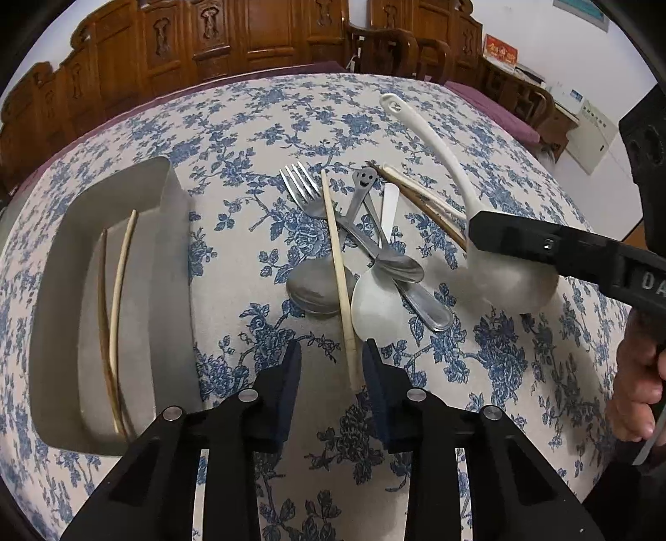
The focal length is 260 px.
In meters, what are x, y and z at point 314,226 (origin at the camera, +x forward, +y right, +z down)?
(0.193, -0.014, -0.043)

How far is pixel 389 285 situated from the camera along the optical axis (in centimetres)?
17.1

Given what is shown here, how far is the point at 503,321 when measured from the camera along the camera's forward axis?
0.17 m

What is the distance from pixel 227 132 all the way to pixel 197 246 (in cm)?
19.1

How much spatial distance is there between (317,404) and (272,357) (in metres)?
0.04

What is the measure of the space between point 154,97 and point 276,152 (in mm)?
1061

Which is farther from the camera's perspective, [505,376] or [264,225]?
[264,225]

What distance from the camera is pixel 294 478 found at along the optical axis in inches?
4.29

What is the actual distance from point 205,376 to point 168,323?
4.2cm

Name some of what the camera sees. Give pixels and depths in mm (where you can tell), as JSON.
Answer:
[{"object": "carved wooden chairs", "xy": [232, 37]}, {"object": "metal tray", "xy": [55, 257]}, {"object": "large white ladle", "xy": [514, 283], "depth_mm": 102}, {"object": "flower-patterned tabletop", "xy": [257, 107], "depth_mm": 308}, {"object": "pale chopstick", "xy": [337, 270], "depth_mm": 160}]

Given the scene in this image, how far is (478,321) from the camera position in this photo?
0.535 feet

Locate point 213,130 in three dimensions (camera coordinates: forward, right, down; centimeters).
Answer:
(27.0, -15.9, -20.3)

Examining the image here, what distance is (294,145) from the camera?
251mm

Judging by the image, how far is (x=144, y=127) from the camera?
0.953 ft

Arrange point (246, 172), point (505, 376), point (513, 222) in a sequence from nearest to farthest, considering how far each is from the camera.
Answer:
point (513, 222)
point (505, 376)
point (246, 172)

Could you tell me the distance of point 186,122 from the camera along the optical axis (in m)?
0.29

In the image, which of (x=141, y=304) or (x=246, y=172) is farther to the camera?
(x=246, y=172)

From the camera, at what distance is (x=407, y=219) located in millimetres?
205
